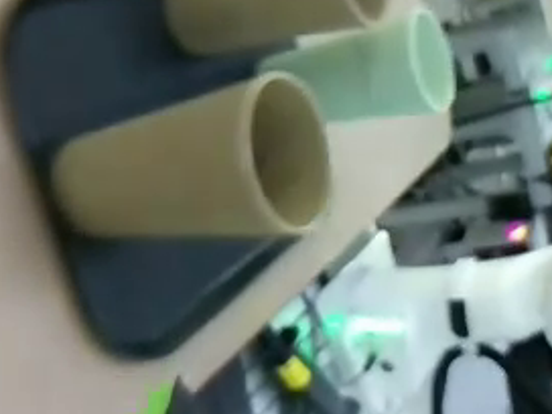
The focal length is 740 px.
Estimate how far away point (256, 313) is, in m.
0.601
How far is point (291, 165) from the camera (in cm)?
43.2
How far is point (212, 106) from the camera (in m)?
0.379
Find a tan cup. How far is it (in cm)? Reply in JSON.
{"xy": [232, 161], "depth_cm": 36.2}
